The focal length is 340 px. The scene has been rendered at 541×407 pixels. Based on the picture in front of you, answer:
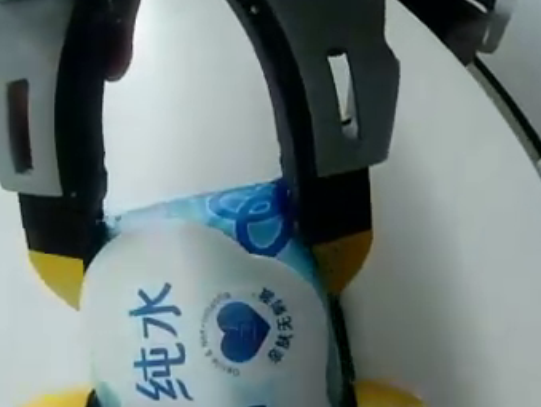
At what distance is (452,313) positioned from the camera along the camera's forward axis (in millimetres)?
154

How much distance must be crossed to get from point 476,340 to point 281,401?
12.9 centimetres

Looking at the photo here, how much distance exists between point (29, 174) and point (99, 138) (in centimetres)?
2.4

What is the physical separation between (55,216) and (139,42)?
0.246 meters

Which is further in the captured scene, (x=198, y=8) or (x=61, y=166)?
(x=198, y=8)

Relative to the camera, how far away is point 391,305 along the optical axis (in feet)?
0.513

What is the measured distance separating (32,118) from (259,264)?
7.4 cm

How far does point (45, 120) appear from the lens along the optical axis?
0.067m

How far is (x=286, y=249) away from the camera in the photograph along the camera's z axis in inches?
3.90

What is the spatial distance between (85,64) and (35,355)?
6.17 inches

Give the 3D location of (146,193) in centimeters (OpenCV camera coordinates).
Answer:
(-7.1, -0.6, 18.7)

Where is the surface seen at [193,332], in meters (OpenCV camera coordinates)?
(-0.020, 0.035, 0.085)

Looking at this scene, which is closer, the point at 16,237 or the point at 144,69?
the point at 16,237

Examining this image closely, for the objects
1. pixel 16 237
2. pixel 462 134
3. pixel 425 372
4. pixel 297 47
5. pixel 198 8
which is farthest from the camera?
pixel 198 8

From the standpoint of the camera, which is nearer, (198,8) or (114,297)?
(114,297)

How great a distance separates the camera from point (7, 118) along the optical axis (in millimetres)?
65

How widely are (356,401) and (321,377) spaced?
16mm

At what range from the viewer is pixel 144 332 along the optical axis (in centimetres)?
8.5

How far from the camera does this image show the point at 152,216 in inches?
3.99

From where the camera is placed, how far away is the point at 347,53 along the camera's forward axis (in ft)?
0.229

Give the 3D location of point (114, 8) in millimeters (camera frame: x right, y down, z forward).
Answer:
(-38, -53, 72)

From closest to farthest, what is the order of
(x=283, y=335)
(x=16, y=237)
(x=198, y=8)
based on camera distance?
(x=283, y=335), (x=16, y=237), (x=198, y=8)

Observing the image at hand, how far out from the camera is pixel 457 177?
195 mm
